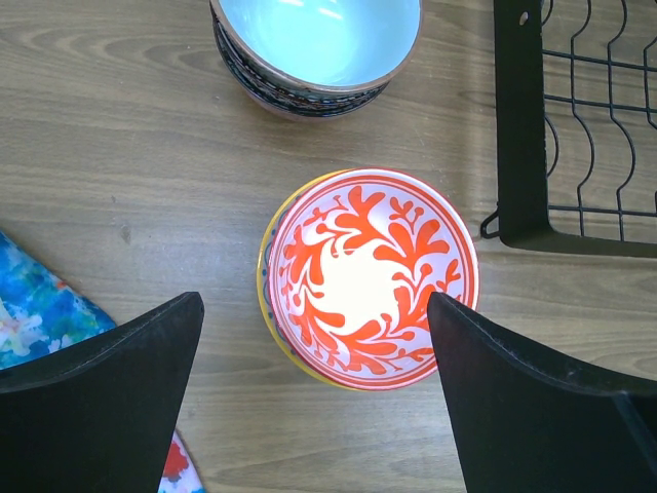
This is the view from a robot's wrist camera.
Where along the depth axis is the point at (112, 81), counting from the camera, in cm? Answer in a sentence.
Along the camera's viewing axis, the point at (112, 81) is 27.5 cm out.
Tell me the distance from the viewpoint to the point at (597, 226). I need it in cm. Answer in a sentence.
From the lens, the point at (597, 226) is about 33.3 cm away.
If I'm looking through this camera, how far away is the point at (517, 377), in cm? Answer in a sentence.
The point at (517, 377) appears at a camera distance of 7.9 cm.
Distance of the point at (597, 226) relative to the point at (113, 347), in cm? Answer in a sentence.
The distance from the point at (113, 347) to the point at (597, 226) is 36.7 cm.
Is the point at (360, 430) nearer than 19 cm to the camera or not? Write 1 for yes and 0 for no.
0
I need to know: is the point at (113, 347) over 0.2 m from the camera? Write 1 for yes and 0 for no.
0
